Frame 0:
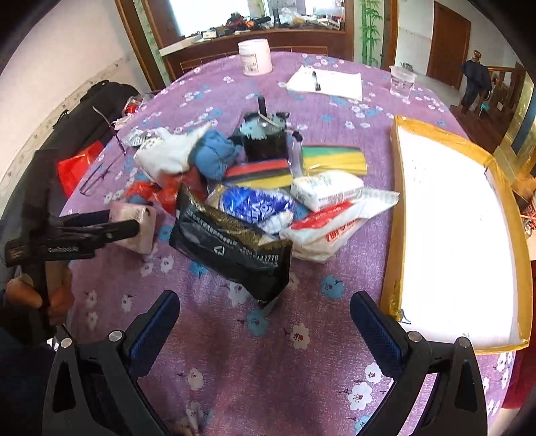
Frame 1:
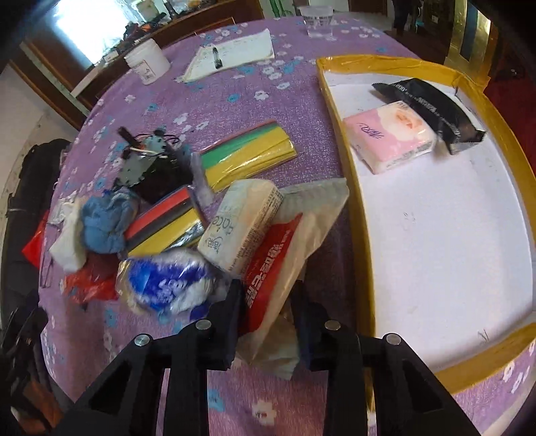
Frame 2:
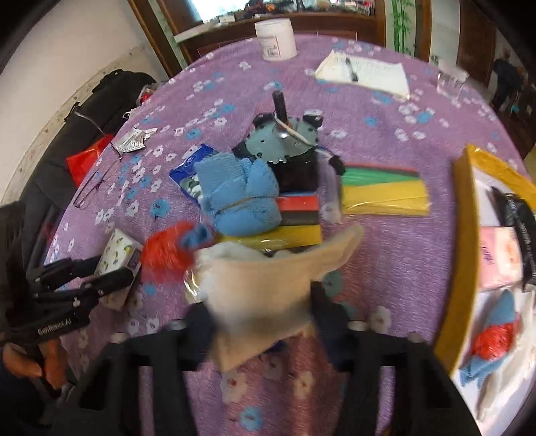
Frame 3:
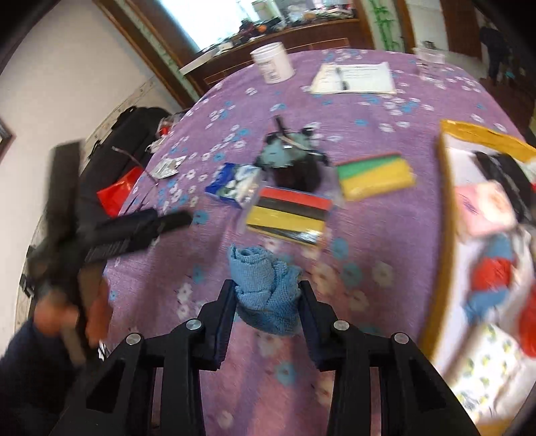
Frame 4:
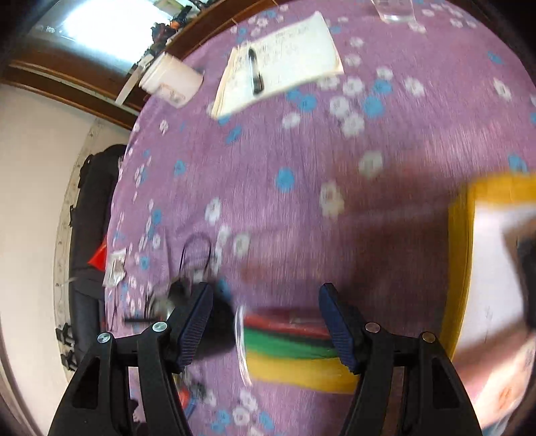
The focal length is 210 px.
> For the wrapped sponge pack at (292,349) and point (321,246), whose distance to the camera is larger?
point (321,246)
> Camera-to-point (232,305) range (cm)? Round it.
16
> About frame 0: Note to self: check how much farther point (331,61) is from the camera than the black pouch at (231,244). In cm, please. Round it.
31
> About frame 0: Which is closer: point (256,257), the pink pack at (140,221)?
point (256,257)
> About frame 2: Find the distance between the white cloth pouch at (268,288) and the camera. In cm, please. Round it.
10
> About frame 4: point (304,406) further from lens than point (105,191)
no
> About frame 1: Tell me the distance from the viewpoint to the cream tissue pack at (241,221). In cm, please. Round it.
13
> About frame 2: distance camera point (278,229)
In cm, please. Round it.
15
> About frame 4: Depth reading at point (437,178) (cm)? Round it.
9
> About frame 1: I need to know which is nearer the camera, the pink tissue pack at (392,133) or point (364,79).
pink tissue pack at (392,133)
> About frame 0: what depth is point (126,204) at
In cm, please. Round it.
21
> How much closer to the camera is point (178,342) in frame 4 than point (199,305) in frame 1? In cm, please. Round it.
7
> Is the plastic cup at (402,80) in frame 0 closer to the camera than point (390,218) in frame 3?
no
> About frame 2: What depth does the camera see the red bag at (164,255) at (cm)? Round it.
13
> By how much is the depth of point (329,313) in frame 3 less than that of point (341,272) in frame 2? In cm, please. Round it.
6
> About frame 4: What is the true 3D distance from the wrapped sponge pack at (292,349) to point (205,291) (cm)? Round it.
6
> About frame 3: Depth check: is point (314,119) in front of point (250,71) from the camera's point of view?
yes
